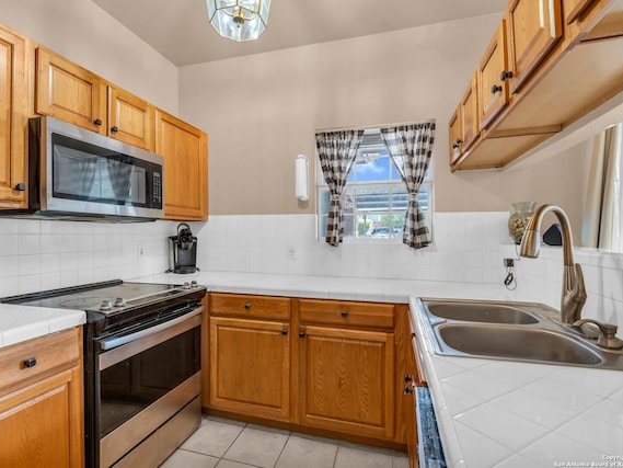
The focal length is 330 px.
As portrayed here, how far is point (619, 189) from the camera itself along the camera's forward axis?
1834 mm

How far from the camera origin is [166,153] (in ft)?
7.60

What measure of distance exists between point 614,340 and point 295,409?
62.7 inches

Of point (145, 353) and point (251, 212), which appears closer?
point (145, 353)

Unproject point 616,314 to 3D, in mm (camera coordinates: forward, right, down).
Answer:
(1106, 979, 257)

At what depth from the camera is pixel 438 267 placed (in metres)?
2.42

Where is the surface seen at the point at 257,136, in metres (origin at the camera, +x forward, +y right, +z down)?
(2.80, -0.46, -0.83)

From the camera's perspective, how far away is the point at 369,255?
2.53 meters

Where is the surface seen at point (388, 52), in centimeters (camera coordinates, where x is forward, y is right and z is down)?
(252, 57, -137)

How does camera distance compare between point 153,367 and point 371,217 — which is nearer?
point 153,367

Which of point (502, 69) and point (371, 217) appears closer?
point (502, 69)

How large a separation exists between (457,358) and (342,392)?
1.17 meters

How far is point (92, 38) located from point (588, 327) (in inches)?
121

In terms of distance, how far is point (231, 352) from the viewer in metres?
2.10

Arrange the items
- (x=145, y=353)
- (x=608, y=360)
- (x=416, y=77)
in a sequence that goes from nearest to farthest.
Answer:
1. (x=608, y=360)
2. (x=145, y=353)
3. (x=416, y=77)

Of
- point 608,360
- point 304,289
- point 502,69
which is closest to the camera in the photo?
point 608,360

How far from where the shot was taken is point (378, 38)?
2543 mm

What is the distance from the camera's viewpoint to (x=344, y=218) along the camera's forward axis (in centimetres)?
267

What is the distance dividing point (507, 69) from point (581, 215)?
1324 millimetres

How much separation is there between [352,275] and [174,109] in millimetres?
2177

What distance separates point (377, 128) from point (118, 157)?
5.85 feet

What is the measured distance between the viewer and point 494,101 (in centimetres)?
143

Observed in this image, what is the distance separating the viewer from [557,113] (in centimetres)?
136
